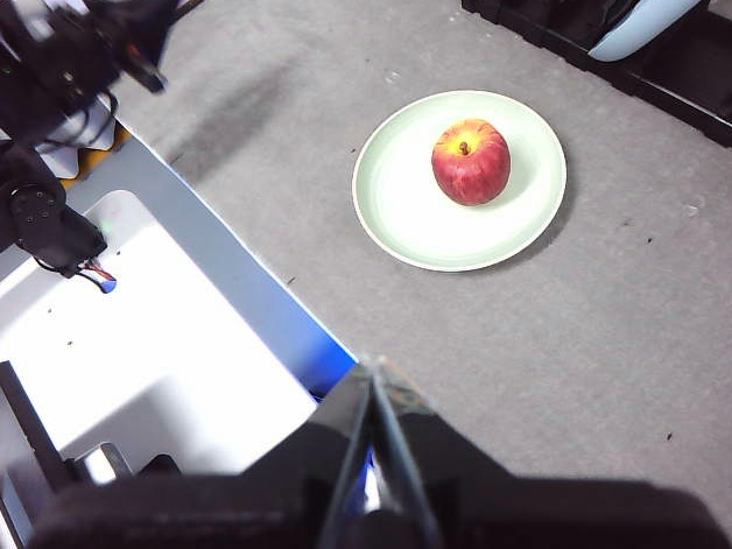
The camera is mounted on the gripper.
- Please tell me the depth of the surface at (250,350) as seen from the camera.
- approx. 49.6cm
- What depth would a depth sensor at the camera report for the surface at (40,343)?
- approx. 54.3cm
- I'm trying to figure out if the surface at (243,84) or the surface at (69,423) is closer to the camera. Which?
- the surface at (69,423)
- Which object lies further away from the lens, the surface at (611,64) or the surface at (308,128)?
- the surface at (308,128)
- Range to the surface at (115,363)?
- approx. 51.7cm
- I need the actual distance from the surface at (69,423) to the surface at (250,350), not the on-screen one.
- approx. 18.4cm
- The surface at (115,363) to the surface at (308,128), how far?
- approx. 31.4cm
